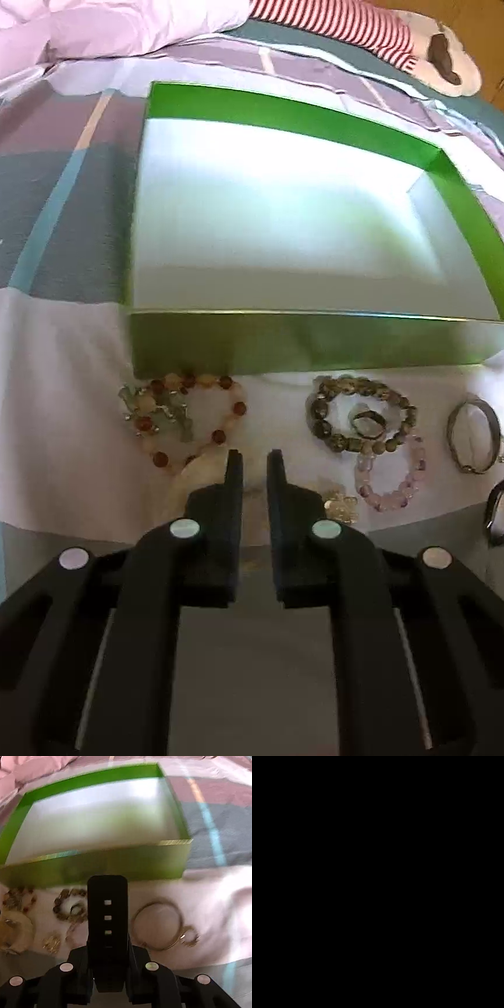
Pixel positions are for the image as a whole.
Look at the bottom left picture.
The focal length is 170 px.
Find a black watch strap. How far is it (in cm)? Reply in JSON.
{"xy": [107, 911], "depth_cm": 8.6}
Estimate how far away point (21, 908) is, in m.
0.245
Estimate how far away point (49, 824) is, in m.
0.322
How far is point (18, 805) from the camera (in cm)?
27.0
